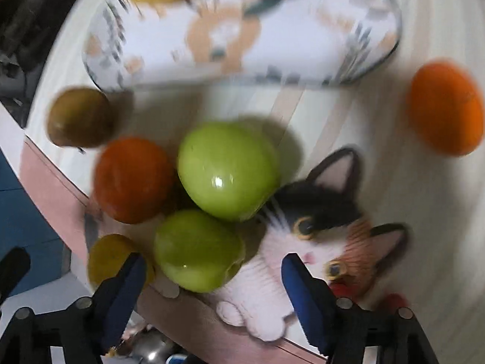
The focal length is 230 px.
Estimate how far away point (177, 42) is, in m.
0.162
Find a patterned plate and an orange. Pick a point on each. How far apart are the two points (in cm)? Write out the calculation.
Patterned plate: pixel (288, 54), depth ≈ 13.1 cm
Orange: pixel (134, 179), depth ≈ 14.3 cm
Gap across the image ≈ 13.5 cm
Depth gap = 14.3 − 13.1 = 1.2 cm
Total distance = √(gap across the image² + depth gap²) = √(13.5² + 1.2²) = 13.6 cm
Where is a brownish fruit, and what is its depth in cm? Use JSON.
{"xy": [80, 121], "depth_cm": 15.8}
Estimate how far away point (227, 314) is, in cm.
17.8
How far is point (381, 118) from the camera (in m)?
0.120
